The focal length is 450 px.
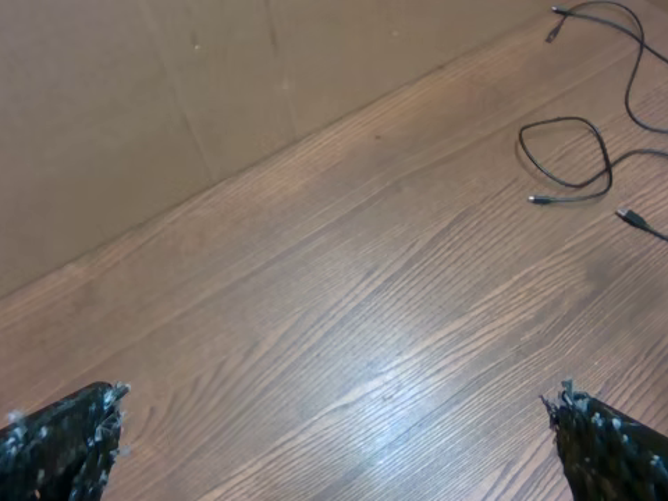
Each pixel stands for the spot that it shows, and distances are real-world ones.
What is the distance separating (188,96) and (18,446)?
0.565 metres

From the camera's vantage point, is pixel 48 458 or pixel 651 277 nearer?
pixel 48 458

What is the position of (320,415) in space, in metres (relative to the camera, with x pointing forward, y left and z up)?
(0.538, 0.016, -0.196)

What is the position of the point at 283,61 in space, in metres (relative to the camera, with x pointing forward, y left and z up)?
(0.612, 0.068, 0.255)

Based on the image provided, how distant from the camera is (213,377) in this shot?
568 millimetres

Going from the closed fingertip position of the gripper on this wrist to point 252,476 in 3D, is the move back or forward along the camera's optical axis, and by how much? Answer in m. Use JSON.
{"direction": "forward", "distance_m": 0.416}

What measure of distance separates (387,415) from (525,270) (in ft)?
0.882

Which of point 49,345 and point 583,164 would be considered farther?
point 583,164

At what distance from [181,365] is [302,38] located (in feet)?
1.493

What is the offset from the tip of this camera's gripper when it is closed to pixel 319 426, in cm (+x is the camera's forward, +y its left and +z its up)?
(43.7, 1.8, -17.4)

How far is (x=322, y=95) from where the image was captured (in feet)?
2.288

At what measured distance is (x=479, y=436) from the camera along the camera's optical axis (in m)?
0.514

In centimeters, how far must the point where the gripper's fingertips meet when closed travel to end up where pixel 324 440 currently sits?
46.8

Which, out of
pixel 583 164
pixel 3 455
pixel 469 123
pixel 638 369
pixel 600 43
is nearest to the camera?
pixel 3 455

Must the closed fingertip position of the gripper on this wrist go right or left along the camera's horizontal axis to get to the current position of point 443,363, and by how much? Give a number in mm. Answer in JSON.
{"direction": "right", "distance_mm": 134}

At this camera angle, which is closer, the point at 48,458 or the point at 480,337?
the point at 48,458

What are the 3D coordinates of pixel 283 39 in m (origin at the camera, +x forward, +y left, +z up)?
(0.586, 0.066, 0.273)

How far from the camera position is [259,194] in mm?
696

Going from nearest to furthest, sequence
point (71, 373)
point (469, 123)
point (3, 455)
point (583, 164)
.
point (3, 455)
point (71, 373)
point (583, 164)
point (469, 123)

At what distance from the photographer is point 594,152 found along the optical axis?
2.271 ft

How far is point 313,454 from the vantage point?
518mm

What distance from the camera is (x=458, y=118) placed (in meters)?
0.742

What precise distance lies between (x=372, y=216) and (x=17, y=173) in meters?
0.444

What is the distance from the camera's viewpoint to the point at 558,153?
2.281 ft

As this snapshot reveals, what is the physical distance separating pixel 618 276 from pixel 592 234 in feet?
0.223

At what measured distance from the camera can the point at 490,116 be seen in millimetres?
739

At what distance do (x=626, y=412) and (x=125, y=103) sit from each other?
68.8 cm
